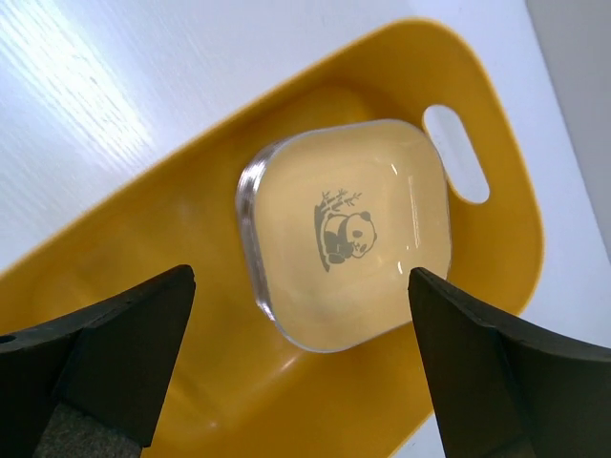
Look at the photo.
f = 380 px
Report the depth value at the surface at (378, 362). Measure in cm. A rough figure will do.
28 cm.
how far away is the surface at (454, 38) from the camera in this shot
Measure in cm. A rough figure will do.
20 cm.
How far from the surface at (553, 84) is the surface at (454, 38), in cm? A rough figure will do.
28 cm.
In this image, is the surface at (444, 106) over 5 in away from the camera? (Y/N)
Y.
